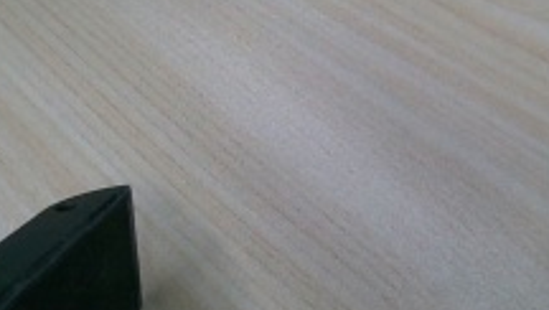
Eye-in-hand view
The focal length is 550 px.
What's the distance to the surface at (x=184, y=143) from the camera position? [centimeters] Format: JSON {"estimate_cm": 11.8}
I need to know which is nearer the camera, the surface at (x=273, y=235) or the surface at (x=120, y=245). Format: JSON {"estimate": "surface at (x=120, y=245)"}
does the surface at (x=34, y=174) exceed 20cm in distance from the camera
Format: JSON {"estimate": false}
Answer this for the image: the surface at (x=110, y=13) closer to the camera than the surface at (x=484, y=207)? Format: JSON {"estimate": false}
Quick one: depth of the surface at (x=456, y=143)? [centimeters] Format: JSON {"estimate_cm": 11.1}
